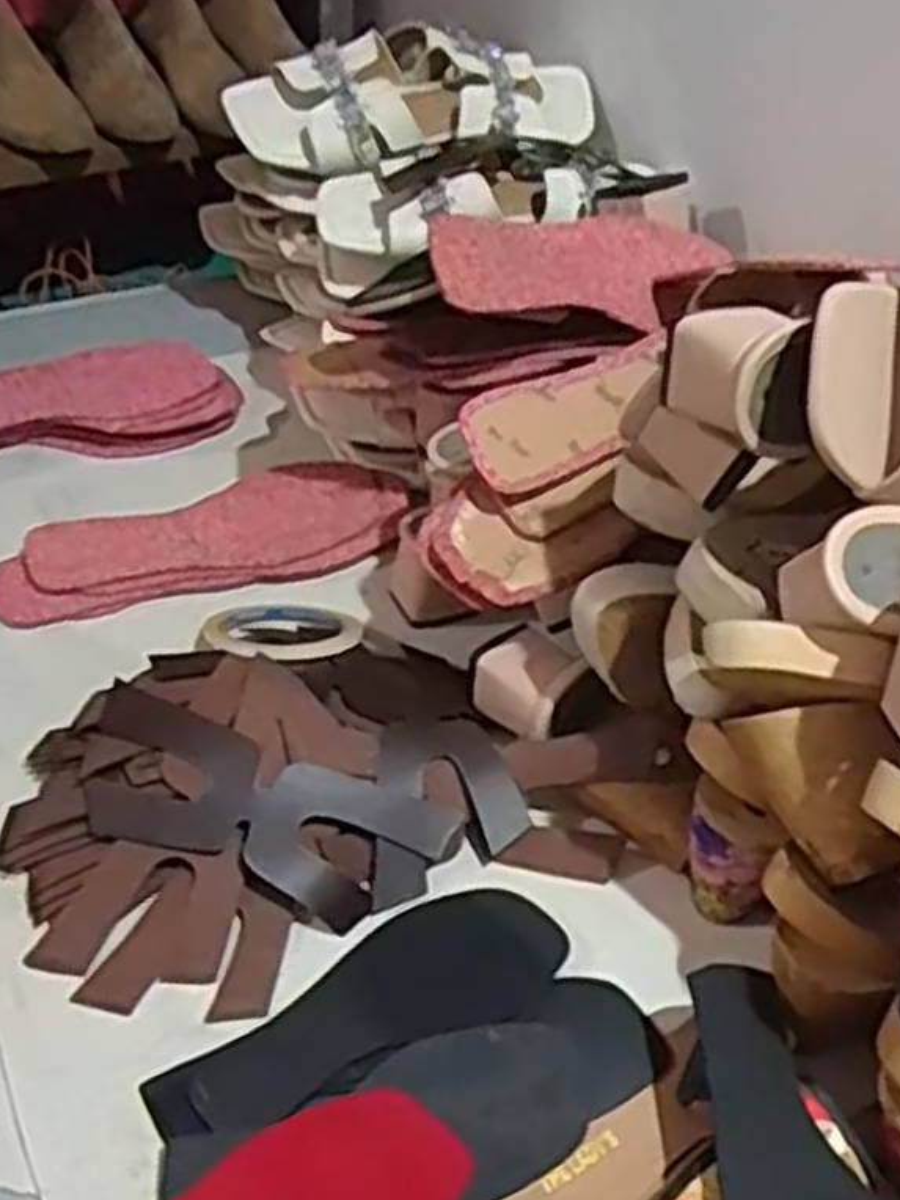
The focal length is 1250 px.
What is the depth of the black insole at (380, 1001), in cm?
64.5
